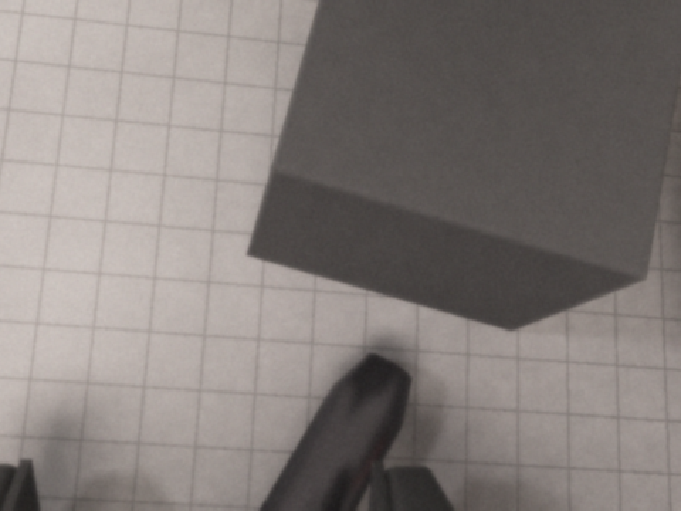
1. How far back from the lens is pixel (399,452)? Measure in centimetres.
13.6 cm
2. What's the distance from my viewpoint to the cube at pixel (477,151)? Measure in centimetres.
10.1 cm
3. If I'm looking through this camera, how far away is pixel (468,375)? Measure in centimetres.
14.1 cm
4. Please compute the straight-line distance between pixel (148,226) and the cube at pixel (477,151). Measure in centimetres.
5.8 cm
5. How far back from the lens is pixel (148,226)? Measure in centimetres.
13.7 cm
6. How far is pixel (312,43) from where the picture was taken? Measure in centimetres.
10.1 cm
7. What is the depth value of pixel (375,456)? Measure in centimetres.
12.5 cm
